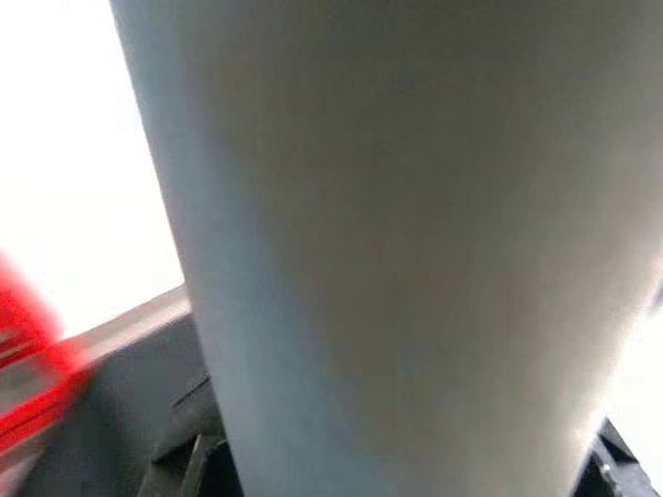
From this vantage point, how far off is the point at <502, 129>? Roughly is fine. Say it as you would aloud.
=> Four centimetres.
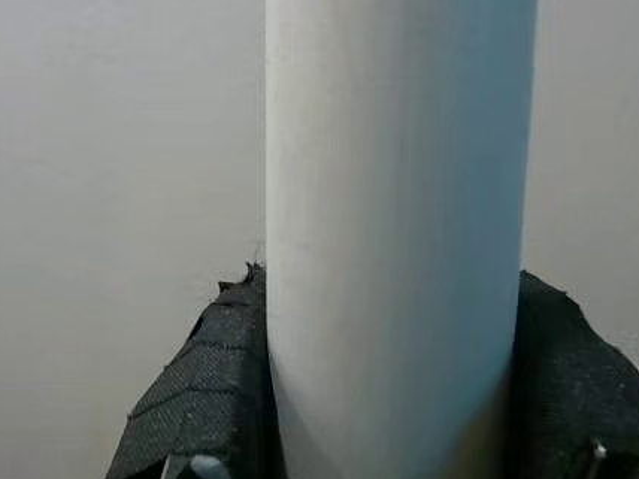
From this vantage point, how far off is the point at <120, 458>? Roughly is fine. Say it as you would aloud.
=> Six centimetres.
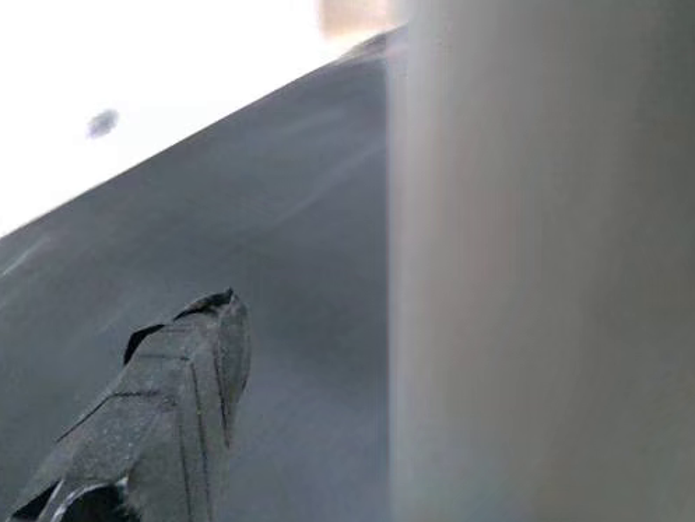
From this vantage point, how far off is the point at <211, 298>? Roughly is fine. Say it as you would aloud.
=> Eleven centimetres.
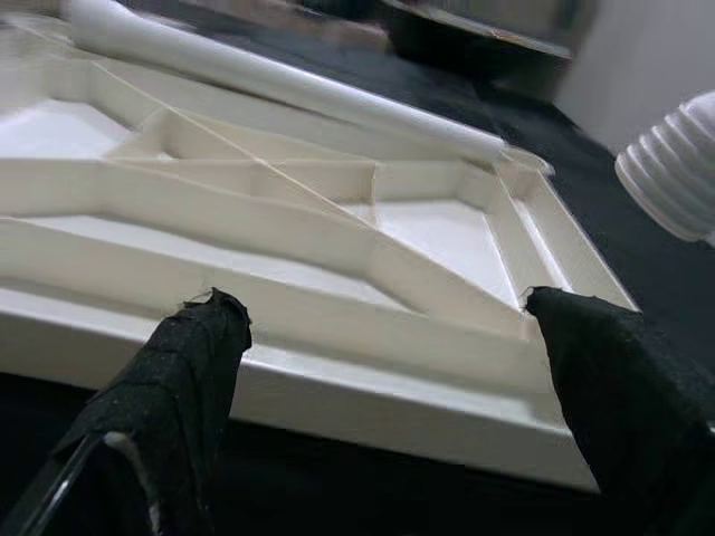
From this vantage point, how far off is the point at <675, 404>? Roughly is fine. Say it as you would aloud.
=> Six centimetres.
